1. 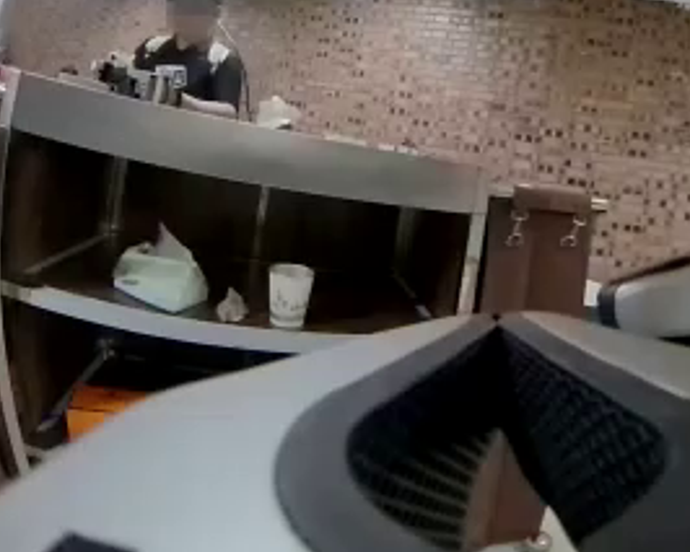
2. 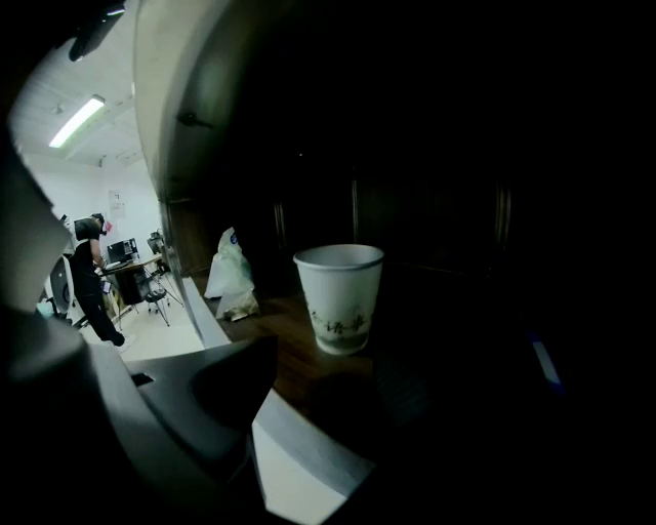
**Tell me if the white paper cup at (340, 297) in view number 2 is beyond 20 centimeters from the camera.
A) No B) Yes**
A) No

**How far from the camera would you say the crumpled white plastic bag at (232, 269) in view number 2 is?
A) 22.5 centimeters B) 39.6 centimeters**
A) 22.5 centimeters

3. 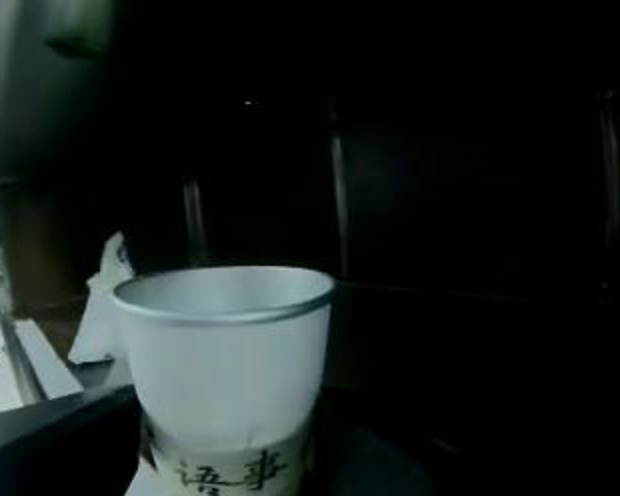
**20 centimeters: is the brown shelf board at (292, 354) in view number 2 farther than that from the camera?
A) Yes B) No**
B) No

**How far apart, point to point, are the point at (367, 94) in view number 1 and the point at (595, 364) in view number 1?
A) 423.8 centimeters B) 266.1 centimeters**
B) 266.1 centimeters

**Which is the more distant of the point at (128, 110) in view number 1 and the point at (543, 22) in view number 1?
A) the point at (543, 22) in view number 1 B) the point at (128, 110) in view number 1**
A) the point at (543, 22) in view number 1

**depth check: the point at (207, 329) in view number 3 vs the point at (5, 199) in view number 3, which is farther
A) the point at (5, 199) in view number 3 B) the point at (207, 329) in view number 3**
A) the point at (5, 199) in view number 3

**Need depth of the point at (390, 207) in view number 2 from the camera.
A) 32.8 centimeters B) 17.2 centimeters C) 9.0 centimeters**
A) 32.8 centimeters

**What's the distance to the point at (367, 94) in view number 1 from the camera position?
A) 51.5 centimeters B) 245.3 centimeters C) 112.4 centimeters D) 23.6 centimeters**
B) 245.3 centimeters

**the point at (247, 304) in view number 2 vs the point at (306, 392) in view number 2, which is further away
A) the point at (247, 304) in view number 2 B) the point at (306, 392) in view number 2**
A) the point at (247, 304) in view number 2

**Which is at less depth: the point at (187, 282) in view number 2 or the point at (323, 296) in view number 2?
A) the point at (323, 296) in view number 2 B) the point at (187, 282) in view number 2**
A) the point at (323, 296) in view number 2

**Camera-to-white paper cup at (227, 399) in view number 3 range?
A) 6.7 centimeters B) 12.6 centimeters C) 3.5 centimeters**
A) 6.7 centimeters

